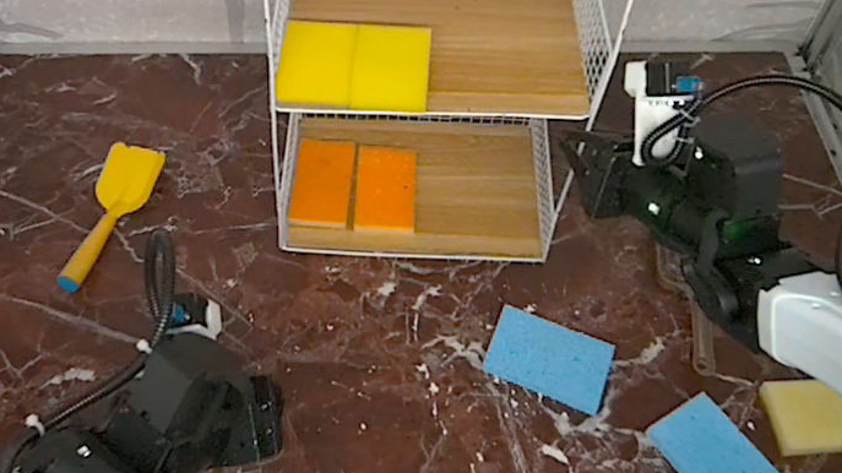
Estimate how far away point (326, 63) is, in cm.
84.1
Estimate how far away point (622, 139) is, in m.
0.80
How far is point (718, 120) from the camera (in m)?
0.71
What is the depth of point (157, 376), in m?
0.64
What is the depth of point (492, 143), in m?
1.13
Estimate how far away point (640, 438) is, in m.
0.90
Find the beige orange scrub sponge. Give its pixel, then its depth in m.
(319, 190), 1.060 m
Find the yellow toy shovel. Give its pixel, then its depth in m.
(124, 183), 1.090 m
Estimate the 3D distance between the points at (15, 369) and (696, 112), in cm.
71.7
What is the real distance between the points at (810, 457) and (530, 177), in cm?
41.3
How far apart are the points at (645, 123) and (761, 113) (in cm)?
48.3
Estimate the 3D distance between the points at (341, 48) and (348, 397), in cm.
35.9
